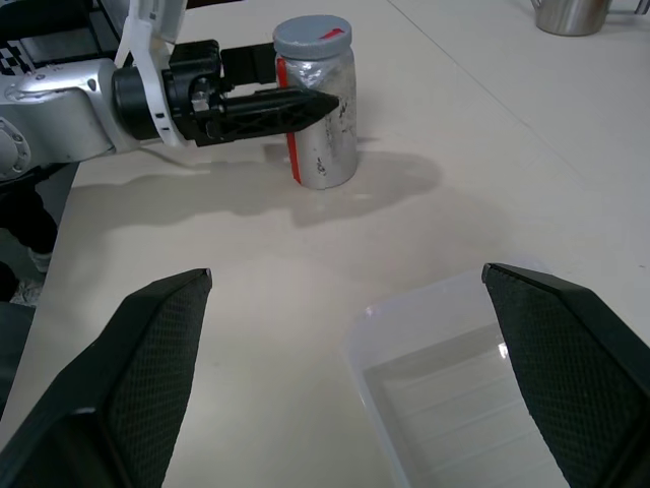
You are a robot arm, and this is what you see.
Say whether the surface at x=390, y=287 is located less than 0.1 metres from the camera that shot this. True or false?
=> false
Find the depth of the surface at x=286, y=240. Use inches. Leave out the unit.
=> 11.7
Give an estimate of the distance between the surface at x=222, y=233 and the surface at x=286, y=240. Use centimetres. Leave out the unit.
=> 5.2
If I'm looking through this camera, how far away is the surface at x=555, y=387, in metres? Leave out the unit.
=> 0.075
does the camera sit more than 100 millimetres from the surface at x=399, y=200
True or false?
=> true
